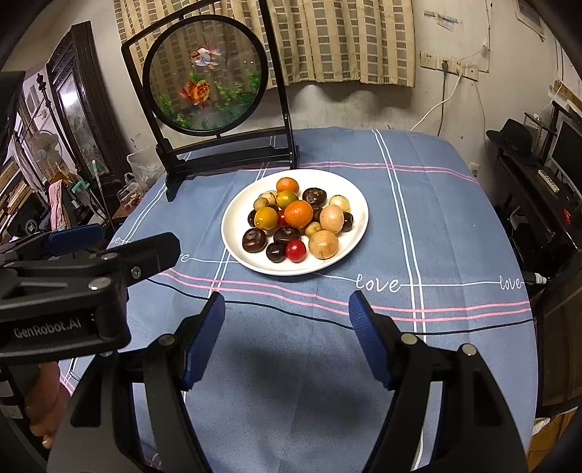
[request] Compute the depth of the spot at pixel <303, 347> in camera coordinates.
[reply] about 26.1 cm
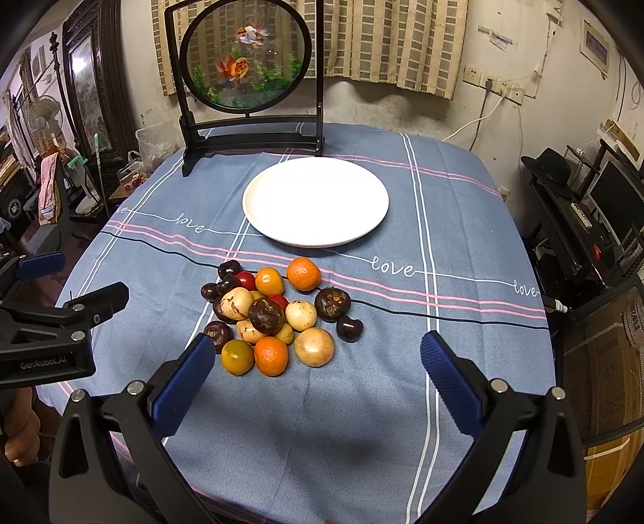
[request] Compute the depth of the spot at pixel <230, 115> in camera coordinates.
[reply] about 108.7 cm
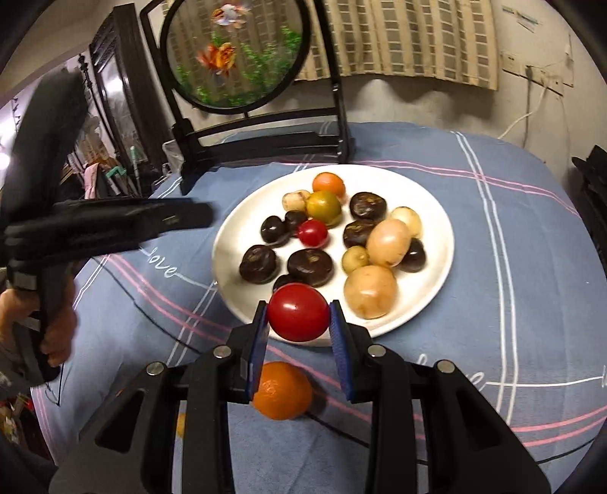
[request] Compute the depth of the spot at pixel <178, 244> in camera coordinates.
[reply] about 31.8 cm
